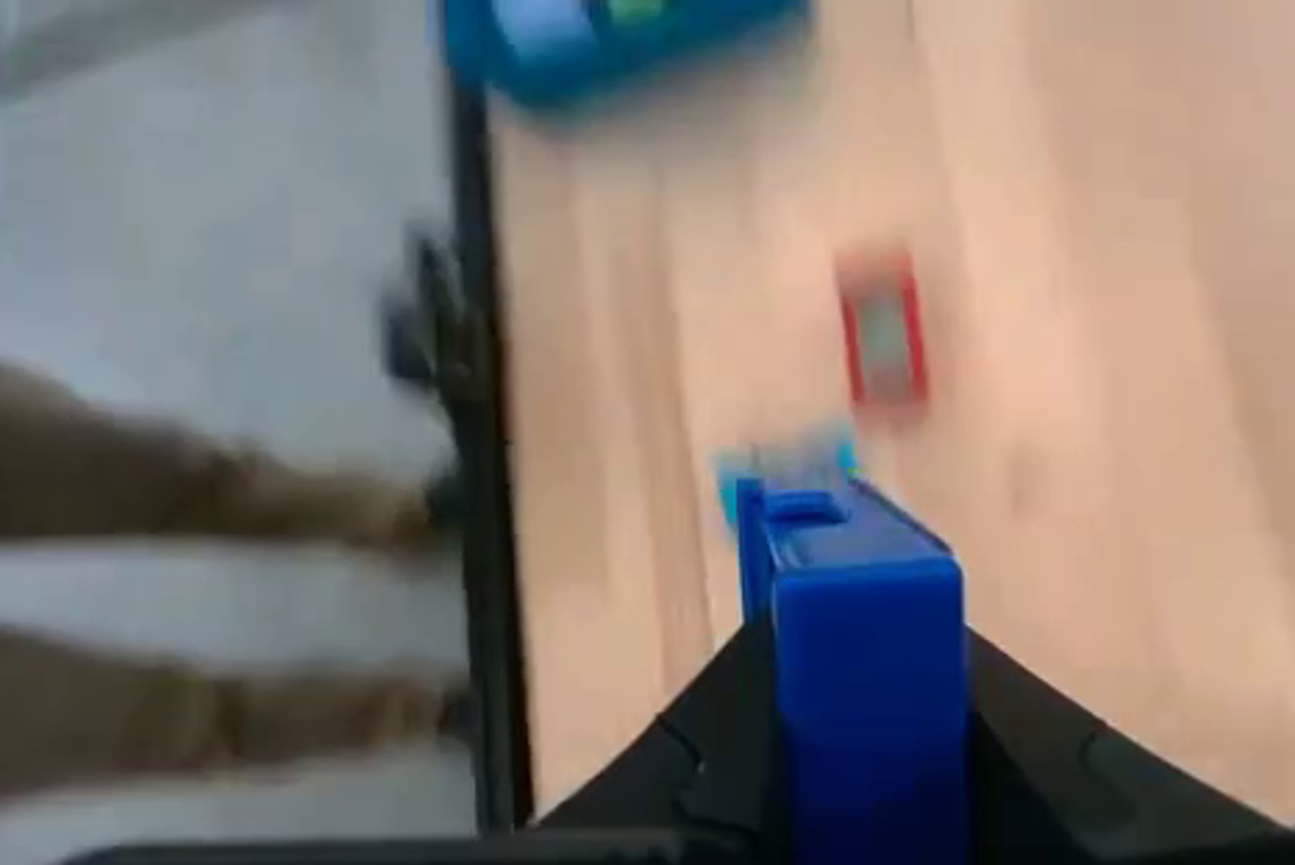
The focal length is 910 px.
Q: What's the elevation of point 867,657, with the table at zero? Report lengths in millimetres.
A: 321
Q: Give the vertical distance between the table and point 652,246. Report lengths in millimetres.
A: 0
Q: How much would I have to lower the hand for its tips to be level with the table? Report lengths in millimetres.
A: 290
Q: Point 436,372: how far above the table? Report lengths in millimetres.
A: 45
